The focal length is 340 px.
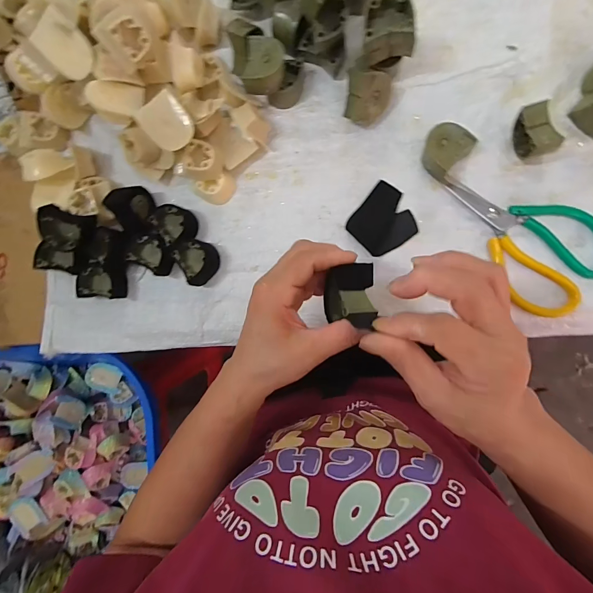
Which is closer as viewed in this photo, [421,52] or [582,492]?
[582,492]

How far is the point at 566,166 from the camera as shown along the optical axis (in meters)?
0.350

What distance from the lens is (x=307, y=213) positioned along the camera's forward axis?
1.263ft

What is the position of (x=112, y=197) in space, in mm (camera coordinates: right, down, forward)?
(-197, -106, 364)

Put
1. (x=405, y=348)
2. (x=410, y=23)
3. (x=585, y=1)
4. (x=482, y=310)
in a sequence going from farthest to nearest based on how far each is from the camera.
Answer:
1. (x=585, y=1)
2. (x=410, y=23)
3. (x=405, y=348)
4. (x=482, y=310)

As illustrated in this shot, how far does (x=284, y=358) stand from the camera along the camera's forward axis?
0.813 ft

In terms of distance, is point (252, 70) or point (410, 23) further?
point (252, 70)

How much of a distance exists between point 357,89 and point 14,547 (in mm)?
824

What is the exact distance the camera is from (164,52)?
344 millimetres

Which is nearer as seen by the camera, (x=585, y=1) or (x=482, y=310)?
(x=482, y=310)

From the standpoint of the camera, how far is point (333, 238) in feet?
1.232

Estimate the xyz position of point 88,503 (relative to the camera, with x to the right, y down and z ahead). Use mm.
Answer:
(-328, 326, 534)

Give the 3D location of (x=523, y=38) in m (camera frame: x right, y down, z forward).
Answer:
(0.232, -0.263, 0.347)

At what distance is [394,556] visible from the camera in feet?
0.620

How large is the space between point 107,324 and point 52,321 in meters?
0.063

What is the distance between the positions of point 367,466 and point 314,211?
0.263 metres

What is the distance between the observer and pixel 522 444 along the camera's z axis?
22.7 cm

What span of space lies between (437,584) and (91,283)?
1.379 ft

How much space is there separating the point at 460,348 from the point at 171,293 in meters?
0.321

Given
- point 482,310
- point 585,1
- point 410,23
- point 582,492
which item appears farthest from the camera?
point 585,1

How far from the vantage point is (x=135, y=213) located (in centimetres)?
37.6

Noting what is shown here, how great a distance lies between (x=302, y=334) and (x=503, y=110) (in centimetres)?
32.4

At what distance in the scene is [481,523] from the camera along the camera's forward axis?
0.195m
